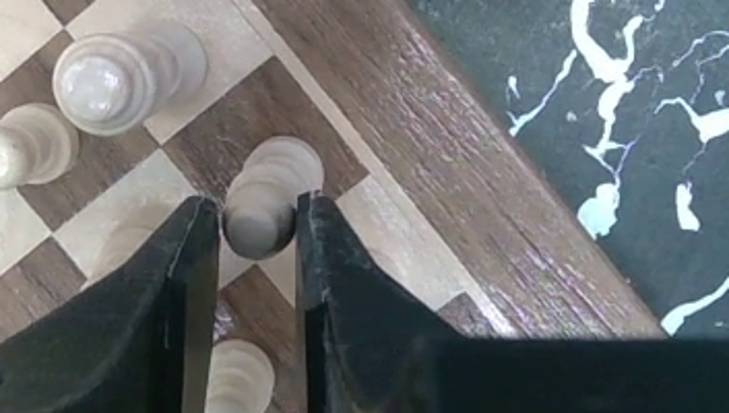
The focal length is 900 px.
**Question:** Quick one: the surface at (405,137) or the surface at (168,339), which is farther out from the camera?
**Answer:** The surface at (405,137).

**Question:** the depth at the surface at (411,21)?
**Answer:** Approximately 6.8 inches.

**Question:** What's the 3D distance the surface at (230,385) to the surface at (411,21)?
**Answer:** Approximately 3.2 inches.

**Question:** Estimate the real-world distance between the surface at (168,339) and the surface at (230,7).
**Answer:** Approximately 3.3 inches.

